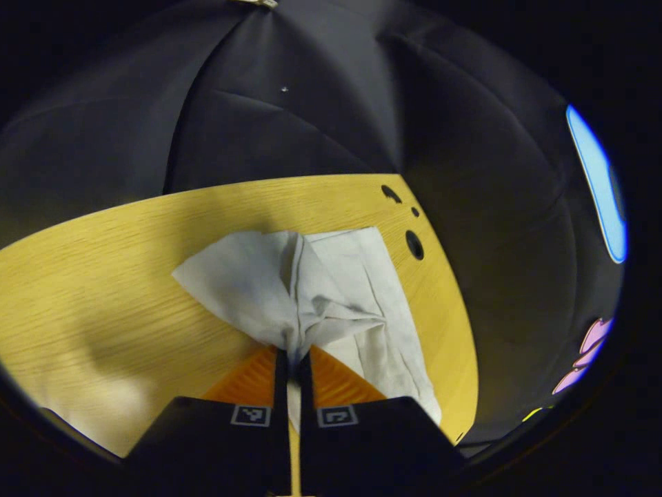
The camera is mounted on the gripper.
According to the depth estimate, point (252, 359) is 97mm from the camera.
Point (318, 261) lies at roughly 168mm from the camera.
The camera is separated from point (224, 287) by 112mm.
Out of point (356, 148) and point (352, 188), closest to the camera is point (352, 188).
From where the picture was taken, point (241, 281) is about 118mm away.
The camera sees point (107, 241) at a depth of 81mm.
